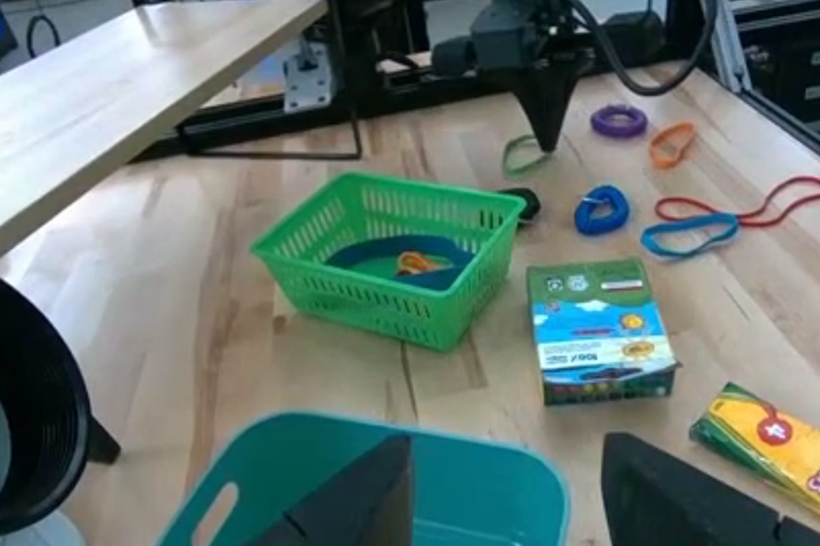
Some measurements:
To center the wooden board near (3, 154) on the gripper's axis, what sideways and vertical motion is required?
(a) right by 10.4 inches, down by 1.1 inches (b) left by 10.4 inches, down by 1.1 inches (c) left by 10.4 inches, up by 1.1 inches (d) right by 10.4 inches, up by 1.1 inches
(c)
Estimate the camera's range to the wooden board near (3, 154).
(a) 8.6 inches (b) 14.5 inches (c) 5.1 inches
(b)
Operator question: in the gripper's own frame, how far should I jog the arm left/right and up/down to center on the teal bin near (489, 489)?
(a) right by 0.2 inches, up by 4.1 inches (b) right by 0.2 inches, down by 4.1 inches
(b)
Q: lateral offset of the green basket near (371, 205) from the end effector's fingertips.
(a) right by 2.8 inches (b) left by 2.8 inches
(b)
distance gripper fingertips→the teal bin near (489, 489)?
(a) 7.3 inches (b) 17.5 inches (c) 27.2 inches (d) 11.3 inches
(a)
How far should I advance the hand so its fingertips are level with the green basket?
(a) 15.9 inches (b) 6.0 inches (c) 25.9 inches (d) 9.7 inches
(a)
